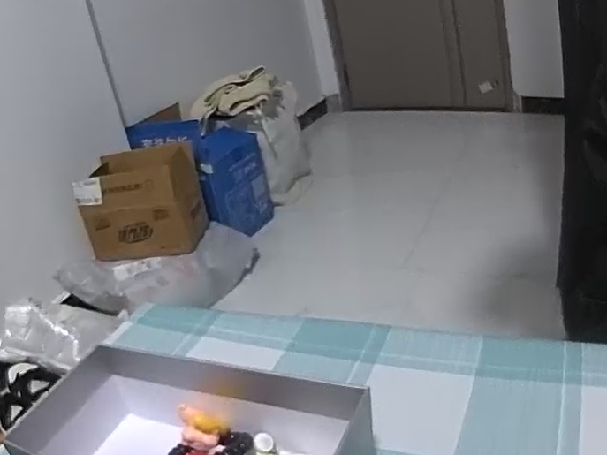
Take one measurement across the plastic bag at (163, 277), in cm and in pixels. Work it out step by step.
True span ~ 44.2 cm
Endpoints: (82, 300), (255, 253)
Apparent span = sqrt((255 - 82)**2 + (300 - 253)**2) = 179 px
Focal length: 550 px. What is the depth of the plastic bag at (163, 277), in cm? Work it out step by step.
Distance = focal length * true span / apparent span = 550 * 44.2 / 179 = 135.8 cm
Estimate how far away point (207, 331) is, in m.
0.446
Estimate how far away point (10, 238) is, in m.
1.184
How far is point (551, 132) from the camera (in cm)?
183.3
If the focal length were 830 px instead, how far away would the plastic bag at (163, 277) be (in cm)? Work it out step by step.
Distance = focal length * true span / apparent span = 830 * 44.2 / 179 = 204.9 cm
